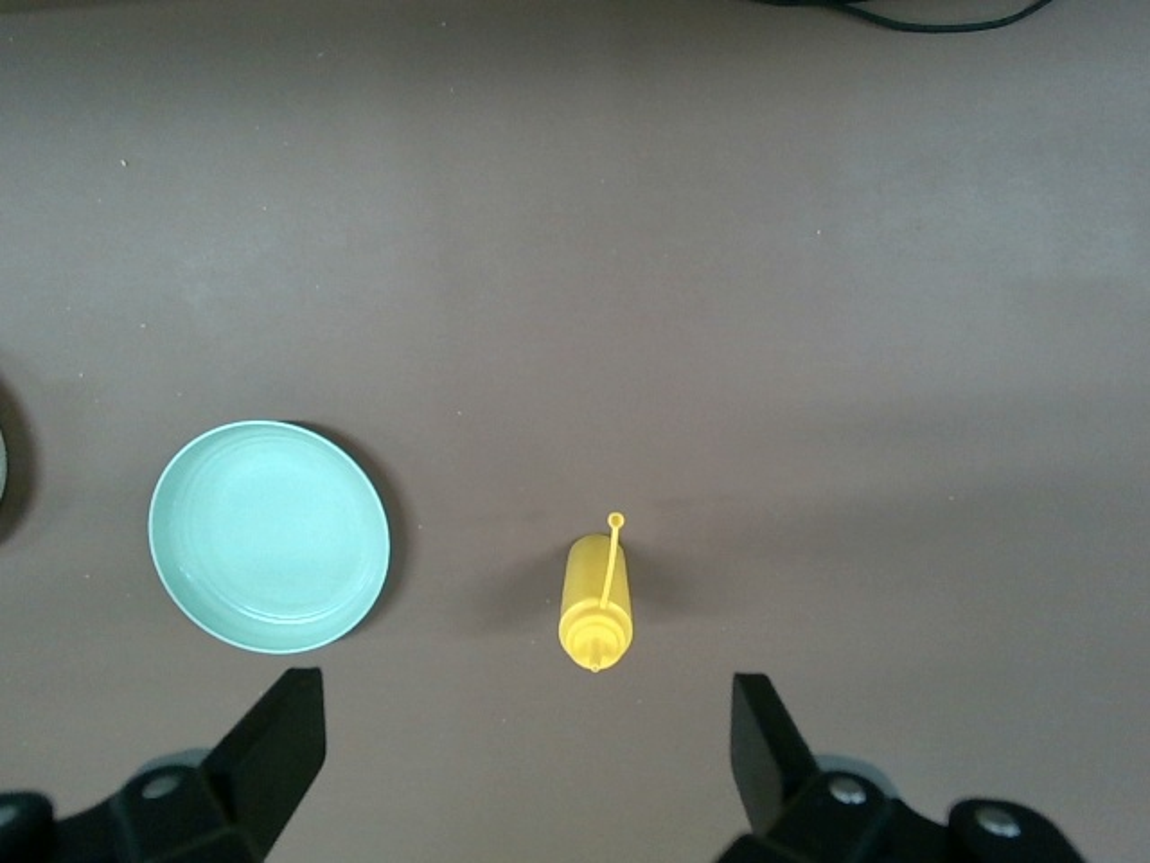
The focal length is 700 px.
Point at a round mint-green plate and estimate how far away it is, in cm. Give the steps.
Position in the image: (270, 540)
Endpoints: (150, 537), (389, 537)
Apparent span = 389 - 150 = 239 px
Actual span: about 19.7 cm
Distance from the camera = focal length * actual span / apparent span = 700 * 19.7 / 239 = 57.7 cm
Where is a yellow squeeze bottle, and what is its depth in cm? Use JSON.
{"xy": [597, 630], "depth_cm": 43.9}
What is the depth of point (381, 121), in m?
0.529
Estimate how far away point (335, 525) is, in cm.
57.9
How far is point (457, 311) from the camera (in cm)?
55.2
